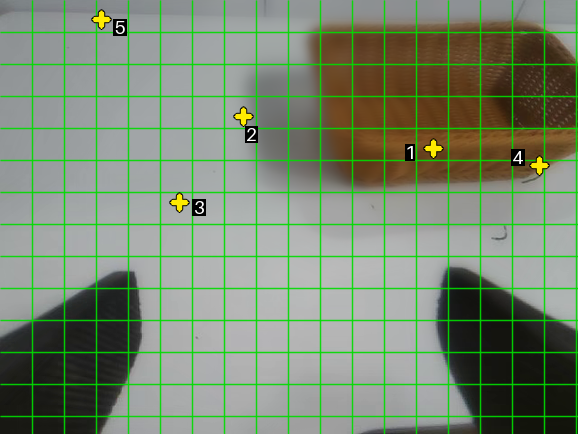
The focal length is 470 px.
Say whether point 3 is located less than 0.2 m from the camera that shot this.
No
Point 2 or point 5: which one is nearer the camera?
Point 2
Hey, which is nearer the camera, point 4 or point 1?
Point 1
